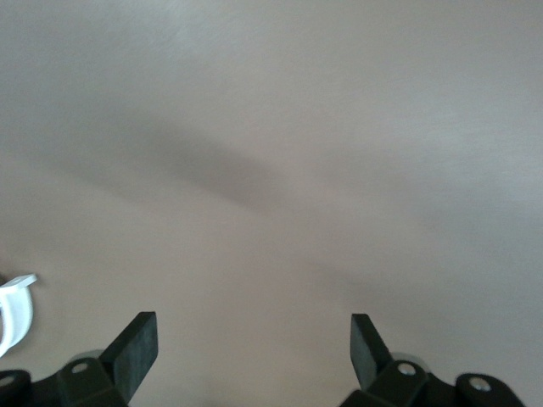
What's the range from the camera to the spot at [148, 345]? It's roughly 14.4 centimetres from the lens.
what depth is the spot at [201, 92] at Looks like 26.2 centimetres.
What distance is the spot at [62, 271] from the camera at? Its depth is about 33.4 centimetres.
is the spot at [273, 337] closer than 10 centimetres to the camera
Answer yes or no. no
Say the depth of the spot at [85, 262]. Around 32.7 centimetres.
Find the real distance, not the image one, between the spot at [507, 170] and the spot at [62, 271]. Close to 41.8 centimetres.
